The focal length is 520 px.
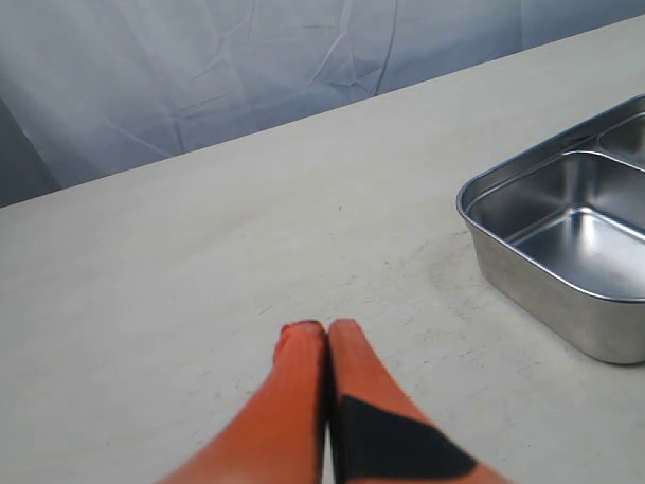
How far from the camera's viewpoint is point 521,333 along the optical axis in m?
0.335

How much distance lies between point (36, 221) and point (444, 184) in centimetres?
48.1

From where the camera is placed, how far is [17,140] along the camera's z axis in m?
0.705

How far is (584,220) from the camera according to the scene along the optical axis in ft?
1.313

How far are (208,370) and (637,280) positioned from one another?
0.295m

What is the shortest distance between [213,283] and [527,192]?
26.4cm

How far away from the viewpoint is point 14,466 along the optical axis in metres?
0.347

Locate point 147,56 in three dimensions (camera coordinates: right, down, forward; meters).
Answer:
(-0.225, -0.239, 0.667)

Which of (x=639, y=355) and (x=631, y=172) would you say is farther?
(x=631, y=172)

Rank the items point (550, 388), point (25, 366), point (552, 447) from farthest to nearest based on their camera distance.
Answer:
point (25, 366)
point (550, 388)
point (552, 447)

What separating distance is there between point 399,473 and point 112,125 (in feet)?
2.423

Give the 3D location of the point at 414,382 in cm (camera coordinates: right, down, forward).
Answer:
(5.6, 8.6, 32.4)

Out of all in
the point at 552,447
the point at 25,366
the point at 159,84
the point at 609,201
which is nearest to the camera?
the point at 552,447

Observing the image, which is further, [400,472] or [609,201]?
[609,201]

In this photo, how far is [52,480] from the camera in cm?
33.1

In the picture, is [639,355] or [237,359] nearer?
[639,355]

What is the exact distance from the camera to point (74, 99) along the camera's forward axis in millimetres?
684

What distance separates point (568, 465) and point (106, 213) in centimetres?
52.4

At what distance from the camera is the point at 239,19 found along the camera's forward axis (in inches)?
25.98

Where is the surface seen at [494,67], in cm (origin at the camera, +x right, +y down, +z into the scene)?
(22.4, -22.8, 67.6)

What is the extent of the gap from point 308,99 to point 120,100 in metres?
0.255

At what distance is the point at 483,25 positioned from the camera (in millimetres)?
726

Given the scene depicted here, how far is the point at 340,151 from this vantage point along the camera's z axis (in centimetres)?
59.0
